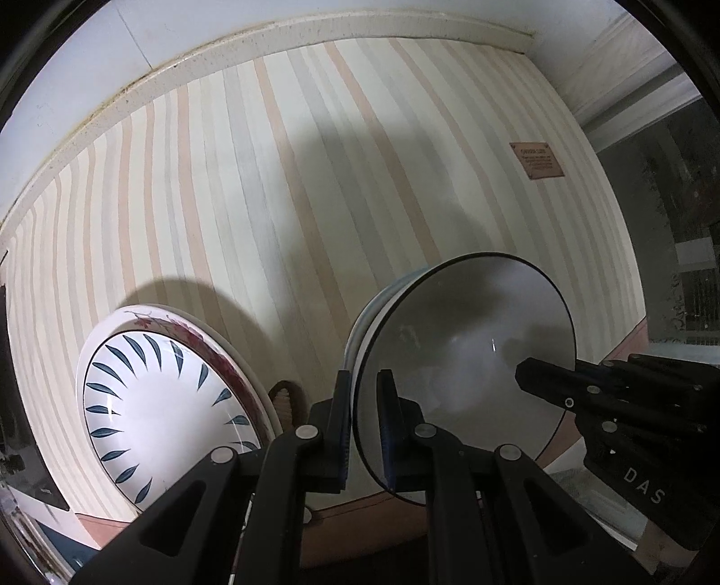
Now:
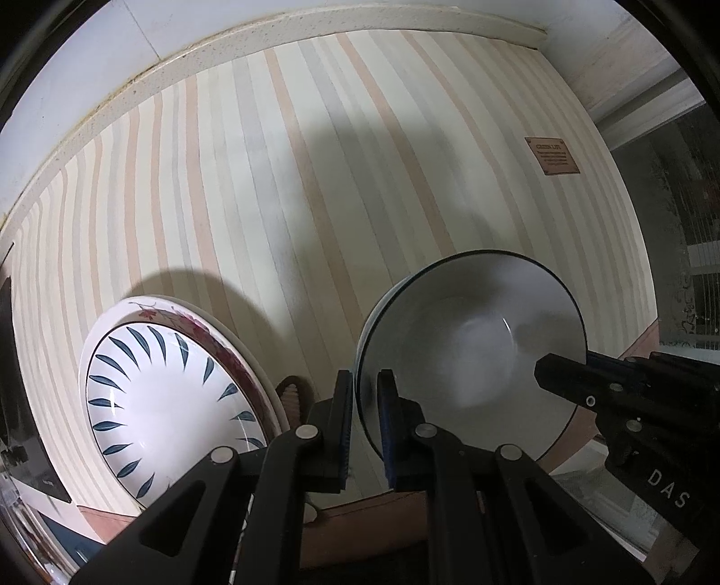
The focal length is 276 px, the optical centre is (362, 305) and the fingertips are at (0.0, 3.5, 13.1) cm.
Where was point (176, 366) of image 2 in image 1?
[171, 372]
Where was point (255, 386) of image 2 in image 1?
[248, 391]
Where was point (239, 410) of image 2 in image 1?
[233, 414]
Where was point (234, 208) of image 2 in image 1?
[225, 217]
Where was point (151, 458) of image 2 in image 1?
[148, 463]
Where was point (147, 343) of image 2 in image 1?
[143, 350]
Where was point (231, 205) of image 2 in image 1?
[222, 214]
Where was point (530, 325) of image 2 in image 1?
[521, 326]
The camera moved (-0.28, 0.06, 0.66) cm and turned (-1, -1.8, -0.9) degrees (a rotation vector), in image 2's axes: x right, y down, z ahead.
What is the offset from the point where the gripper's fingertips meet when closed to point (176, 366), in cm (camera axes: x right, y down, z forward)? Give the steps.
Same point in image 1: (171, 372)
Lens distortion: too large to triangulate
Estimated depth ~ 15.8 cm
Right of the camera ~ -13.0 cm
Down from the camera ~ 4.3 cm
From the fingertips = (right, down, depth) - fingertips = (-13.0, 4.3, 15.8) - (0.0, 3.5, 13.1) = (-13.0, 0.8, 2.7) cm
Between the fingers? no
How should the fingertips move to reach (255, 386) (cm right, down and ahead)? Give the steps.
Same point in image 1: (248, 391)
Lens distortion: small
Corrected for the turn = (248, 391) rotated by (1, 1.8, 0.9) degrees = (257, 383)
Parallax in y = 383 - 386 = -3 px, too small to triangulate
Estimated depth ~ 15.0 cm
Right of the camera ~ -6.3 cm
Down from the camera ~ 4.8 cm
From the fingertips = (right, down, depth) - fingertips = (-6.3, 4.8, 15.0) - (0.0, 3.5, 13.1) = (-6.3, 1.3, 1.9) cm
Between the fingers? no
